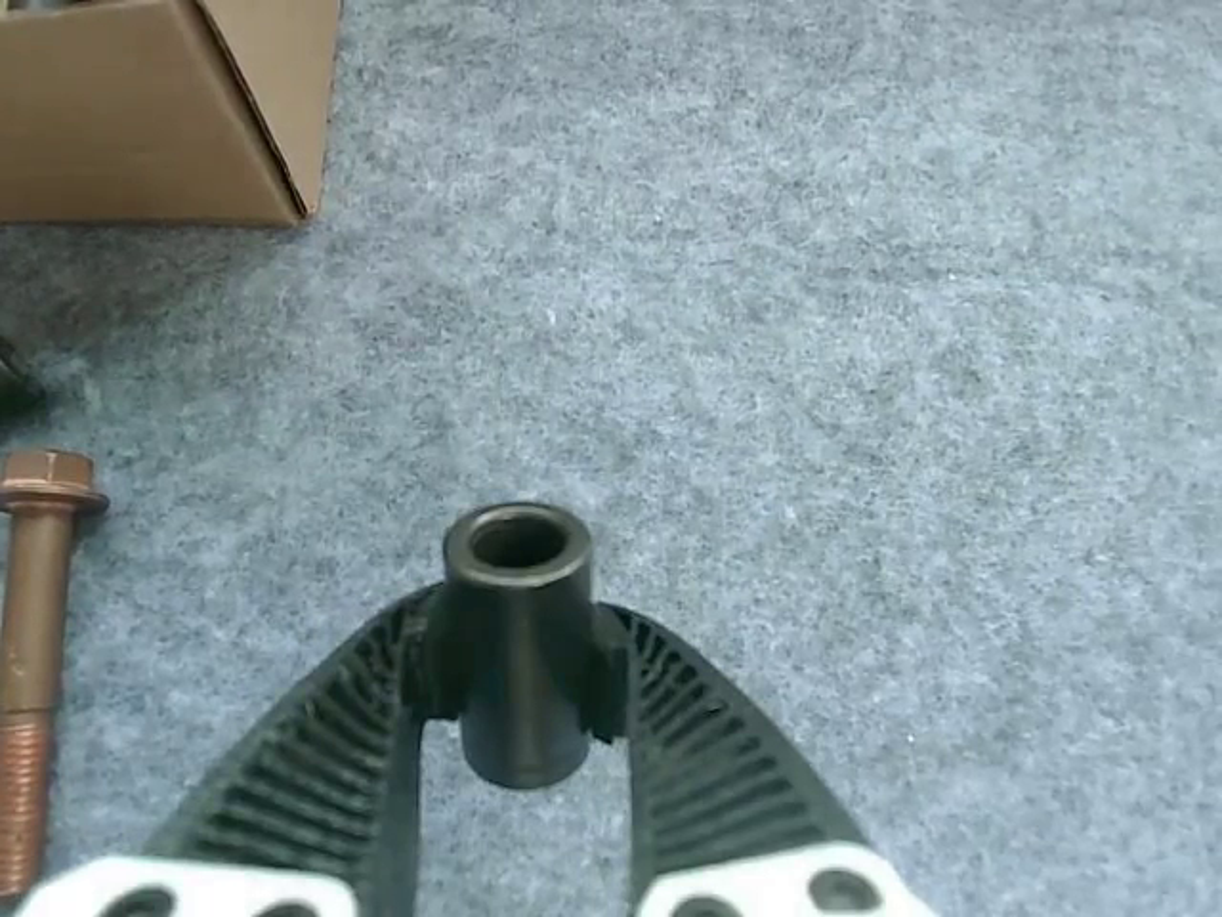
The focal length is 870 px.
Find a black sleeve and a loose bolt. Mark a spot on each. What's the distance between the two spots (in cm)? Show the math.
Black sleeve: pixel (518, 631), depth: about 10.4 cm
Loose bolt: pixel (35, 650), depth: about 14.7 cm
Offset in the image plane: about 8.6 cm
Depth offset = 14.7 - 10.4 = 4.3 cm
Distance = sqrt(offset in the image plane^2 + depth offset^2) = sqrt(8.6^2 + 4.3^2) = 9.6 cm
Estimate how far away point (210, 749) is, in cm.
15.1
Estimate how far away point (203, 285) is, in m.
0.18
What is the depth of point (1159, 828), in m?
0.15
